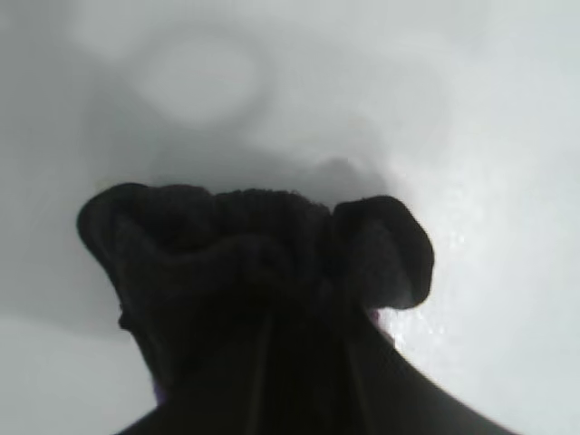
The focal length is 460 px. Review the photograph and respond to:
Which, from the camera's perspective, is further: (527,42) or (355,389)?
(527,42)

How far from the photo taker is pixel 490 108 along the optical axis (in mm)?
142

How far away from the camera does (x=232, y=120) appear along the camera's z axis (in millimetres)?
134

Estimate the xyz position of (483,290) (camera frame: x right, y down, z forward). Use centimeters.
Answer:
(6.3, 2.8, 15.5)

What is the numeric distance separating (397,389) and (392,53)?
9.6 cm

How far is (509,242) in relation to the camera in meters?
0.152

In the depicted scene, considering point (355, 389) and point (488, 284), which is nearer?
point (355, 389)

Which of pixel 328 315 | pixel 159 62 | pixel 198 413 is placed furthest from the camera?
pixel 159 62

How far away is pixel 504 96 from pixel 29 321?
15.9 cm

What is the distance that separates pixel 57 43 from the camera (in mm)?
127

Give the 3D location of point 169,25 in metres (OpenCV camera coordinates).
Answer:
(-0.034, -0.050, 0.128)

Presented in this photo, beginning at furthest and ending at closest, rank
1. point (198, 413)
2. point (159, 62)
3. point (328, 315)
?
point (159, 62), point (328, 315), point (198, 413)

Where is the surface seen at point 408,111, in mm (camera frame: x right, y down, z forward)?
(34, -29, 138)

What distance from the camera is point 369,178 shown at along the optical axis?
0.461 feet

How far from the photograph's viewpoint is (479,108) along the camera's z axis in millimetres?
141

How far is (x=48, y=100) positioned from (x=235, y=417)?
0.105 m

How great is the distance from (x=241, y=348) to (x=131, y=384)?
7.8 centimetres

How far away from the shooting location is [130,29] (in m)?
0.127

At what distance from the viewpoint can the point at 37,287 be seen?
5.52 inches

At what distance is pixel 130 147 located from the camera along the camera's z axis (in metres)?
0.134

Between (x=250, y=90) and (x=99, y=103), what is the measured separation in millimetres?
42

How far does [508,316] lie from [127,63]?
14.4 centimetres

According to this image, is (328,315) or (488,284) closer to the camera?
(328,315)
